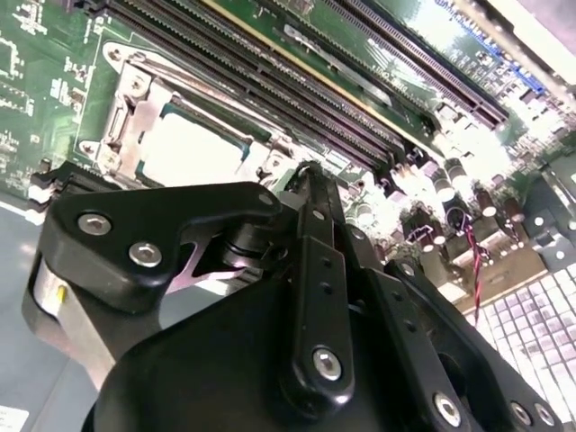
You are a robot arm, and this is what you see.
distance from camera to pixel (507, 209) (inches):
7
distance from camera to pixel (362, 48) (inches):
5
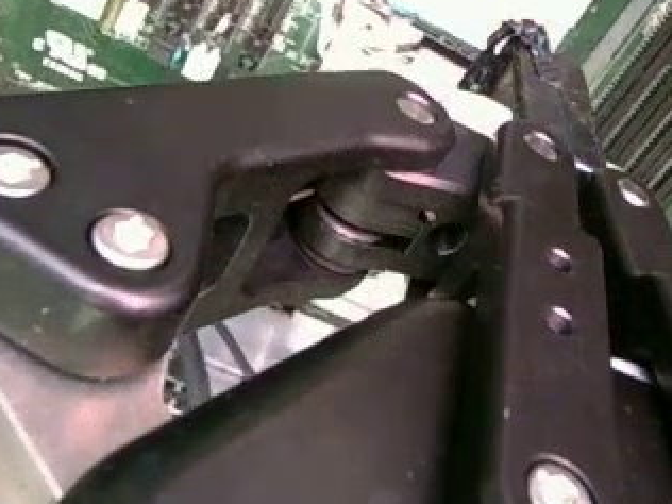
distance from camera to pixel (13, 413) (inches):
3
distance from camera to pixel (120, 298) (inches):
3
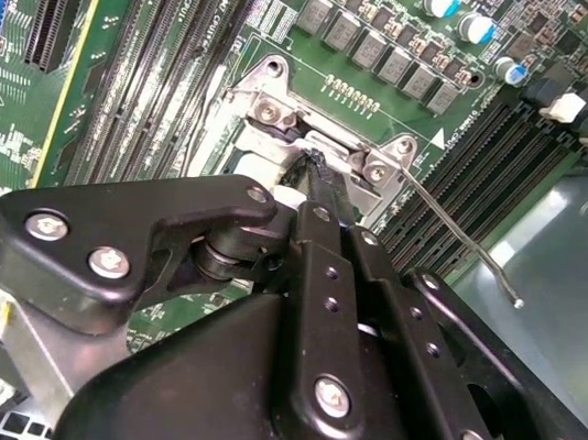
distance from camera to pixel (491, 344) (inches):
4
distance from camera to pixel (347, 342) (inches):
3
